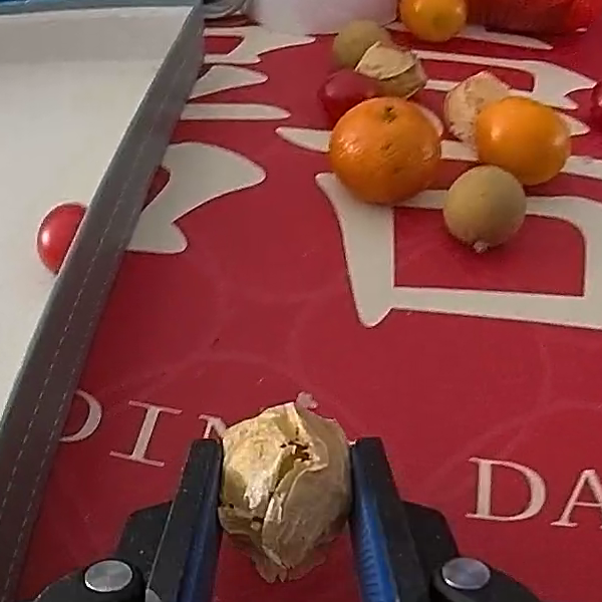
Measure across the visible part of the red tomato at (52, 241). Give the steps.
Physical size ≈ 2.0 cm
Endpoints: (43, 264), (70, 202)
Size in pixels = √((70 - 43)² + (264 - 202)²) = 68 px
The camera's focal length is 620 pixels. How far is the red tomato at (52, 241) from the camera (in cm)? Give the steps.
Distance = focal length · physical size / size in pixels = 620 · 2.0 / 68 = 18.2 cm
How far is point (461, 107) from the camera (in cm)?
22.5
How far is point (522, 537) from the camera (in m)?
0.133
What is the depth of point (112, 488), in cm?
14.3
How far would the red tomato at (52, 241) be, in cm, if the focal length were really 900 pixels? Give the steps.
Distance = focal length · physical size / size in pixels = 900 · 2.0 / 68 = 26.5 cm
